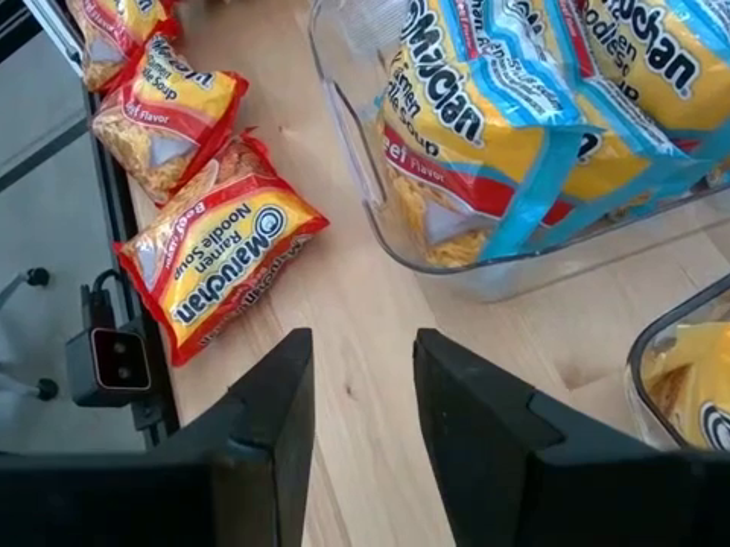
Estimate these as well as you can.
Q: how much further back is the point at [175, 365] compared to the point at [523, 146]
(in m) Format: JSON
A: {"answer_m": 0.135}
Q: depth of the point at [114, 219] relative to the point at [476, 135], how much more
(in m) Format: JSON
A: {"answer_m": 0.217}
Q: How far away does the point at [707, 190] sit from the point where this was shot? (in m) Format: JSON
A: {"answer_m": 0.266}
